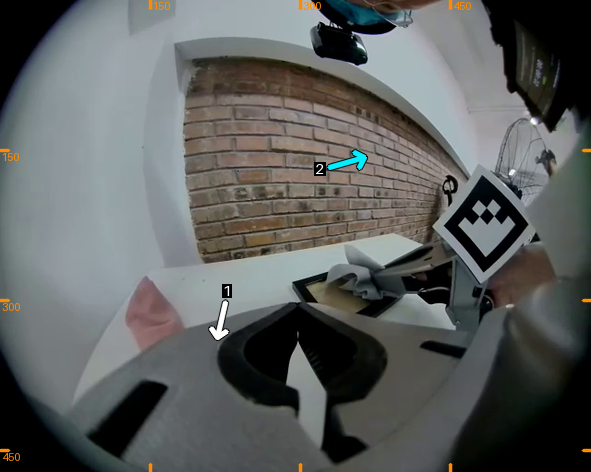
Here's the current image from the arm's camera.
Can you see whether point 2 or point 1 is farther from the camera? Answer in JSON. {"estimate": "point 2"}
